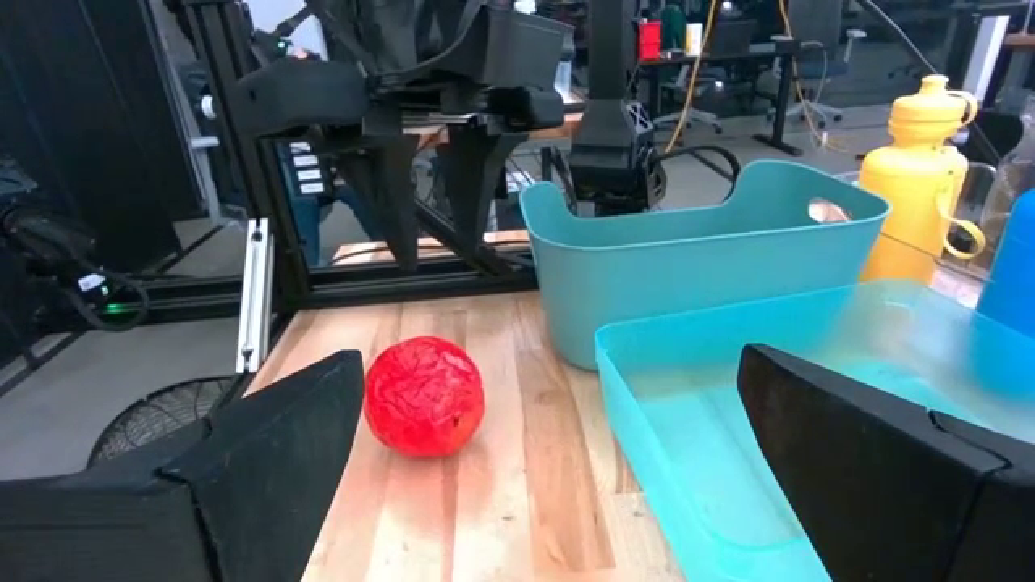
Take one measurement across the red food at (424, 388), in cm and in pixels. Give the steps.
True size ≈ 7.6 cm
Endpoints: (424, 337), (424, 456)
Apparent size = 456 − 337 = 119 px
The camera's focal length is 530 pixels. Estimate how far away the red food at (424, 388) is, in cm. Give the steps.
Depth = focal length × true size / apparent size = 530 × 7.6 / 119 = 33.8 cm
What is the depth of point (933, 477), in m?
0.064
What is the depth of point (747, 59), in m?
3.724
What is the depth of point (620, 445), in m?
0.355
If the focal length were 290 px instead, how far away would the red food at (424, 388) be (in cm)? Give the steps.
Depth = focal length × true size / apparent size = 290 × 7.6 / 119 = 18.5 cm
